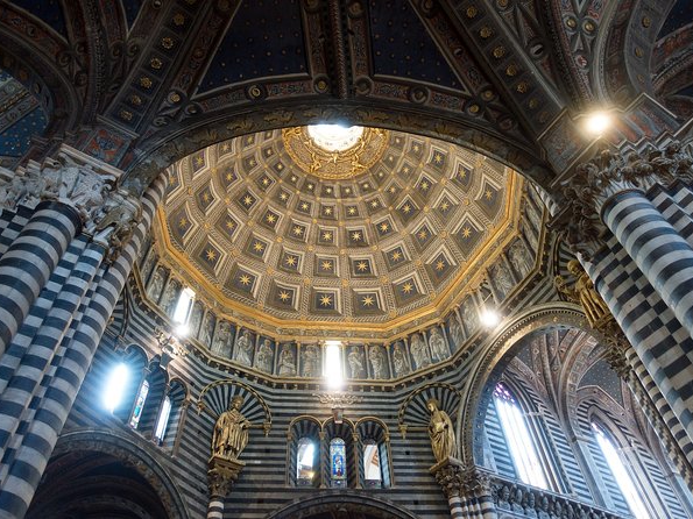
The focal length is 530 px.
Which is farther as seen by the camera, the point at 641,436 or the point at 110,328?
the point at 641,436

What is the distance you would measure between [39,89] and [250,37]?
499cm

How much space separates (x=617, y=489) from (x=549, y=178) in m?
14.2

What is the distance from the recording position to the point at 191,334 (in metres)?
19.0

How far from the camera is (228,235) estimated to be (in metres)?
22.7

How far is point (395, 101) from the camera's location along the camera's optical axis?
14.0 meters

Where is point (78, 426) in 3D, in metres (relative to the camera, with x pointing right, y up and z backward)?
(-6.76, -4.21, -13.21)

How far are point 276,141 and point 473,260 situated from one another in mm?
10613

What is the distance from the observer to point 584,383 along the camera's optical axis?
932 inches

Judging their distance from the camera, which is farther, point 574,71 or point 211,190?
point 211,190

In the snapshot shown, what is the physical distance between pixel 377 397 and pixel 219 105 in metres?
12.2

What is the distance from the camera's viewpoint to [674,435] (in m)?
9.71

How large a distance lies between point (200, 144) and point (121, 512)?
11.1 metres

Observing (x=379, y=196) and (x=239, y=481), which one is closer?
(x=239, y=481)

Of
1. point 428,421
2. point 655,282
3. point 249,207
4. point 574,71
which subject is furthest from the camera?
point 249,207

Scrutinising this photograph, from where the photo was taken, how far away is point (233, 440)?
671 inches

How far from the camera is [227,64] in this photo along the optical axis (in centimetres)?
1306

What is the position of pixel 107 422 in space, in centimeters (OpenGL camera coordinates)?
(-641, -439, -1409)

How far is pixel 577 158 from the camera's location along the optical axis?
11.3m

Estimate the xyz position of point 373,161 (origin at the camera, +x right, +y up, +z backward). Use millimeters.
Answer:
(1296, 4788, -25781)

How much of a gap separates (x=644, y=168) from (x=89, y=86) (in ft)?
37.8

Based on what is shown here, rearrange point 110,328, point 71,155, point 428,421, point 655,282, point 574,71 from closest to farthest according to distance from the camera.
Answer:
point 655,282 < point 71,155 < point 574,71 < point 110,328 < point 428,421

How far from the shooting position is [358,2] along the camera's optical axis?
13110mm
